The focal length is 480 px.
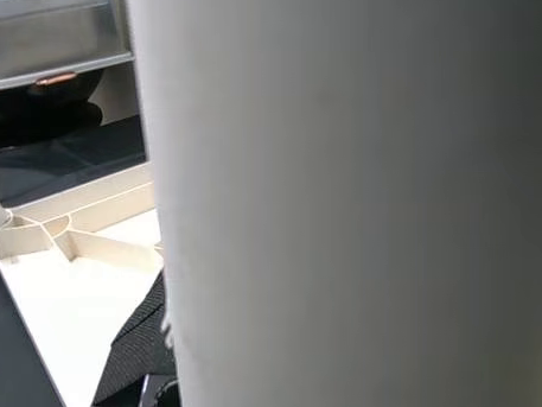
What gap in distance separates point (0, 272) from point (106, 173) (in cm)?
20.7

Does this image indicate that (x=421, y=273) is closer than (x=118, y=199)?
Yes

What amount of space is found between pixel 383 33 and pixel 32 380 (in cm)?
38.2

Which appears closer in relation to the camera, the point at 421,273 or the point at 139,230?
the point at 421,273

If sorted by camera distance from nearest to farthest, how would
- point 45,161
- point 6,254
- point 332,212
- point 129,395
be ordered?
point 332,212, point 129,395, point 6,254, point 45,161

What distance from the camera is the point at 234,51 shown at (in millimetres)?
39

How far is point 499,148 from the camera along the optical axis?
41 millimetres

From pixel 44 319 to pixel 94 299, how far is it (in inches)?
1.53

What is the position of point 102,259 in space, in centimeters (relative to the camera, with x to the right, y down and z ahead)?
(-15.0, 5.0, 41.6)

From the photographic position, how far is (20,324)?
0.39m

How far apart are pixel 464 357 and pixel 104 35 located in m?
0.82

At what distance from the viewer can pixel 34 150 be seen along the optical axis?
0.66m

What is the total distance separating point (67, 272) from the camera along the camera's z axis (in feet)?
1.31

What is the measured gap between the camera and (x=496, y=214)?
4.3 centimetres

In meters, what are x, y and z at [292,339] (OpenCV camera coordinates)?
(0.002, 0.014, 0.050)

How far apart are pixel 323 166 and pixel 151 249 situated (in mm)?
381

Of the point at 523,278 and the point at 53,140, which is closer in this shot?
the point at 523,278

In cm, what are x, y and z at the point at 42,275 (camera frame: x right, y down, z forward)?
(-19.5, 6.2, 39.5)

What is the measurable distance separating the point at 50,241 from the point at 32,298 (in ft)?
0.23

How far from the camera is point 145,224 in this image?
47.9 centimetres

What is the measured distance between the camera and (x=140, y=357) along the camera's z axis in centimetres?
7.1

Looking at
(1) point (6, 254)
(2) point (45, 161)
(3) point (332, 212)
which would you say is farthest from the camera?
(2) point (45, 161)

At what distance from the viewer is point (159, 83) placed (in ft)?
0.14
